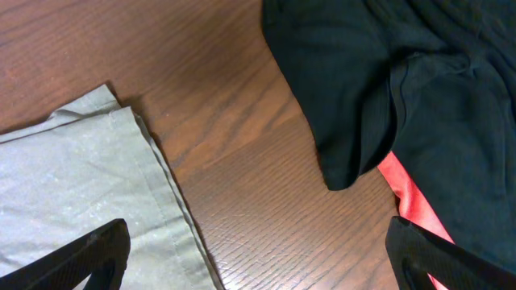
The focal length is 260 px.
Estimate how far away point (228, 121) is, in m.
0.25
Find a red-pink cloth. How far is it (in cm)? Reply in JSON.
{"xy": [416, 210], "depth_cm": 24.9}
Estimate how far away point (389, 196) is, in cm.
25.5
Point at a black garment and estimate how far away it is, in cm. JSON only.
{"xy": [398, 65], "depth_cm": 23.6}
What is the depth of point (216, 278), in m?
0.23
